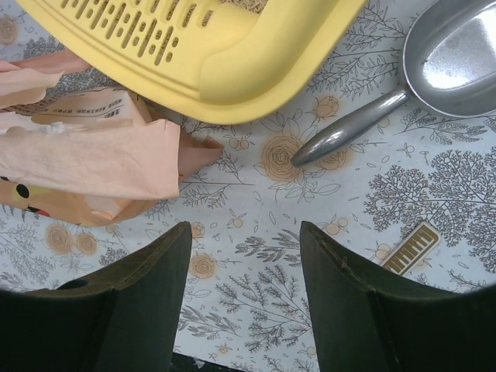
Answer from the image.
the grey metal scoop distance from fingertips	205mm
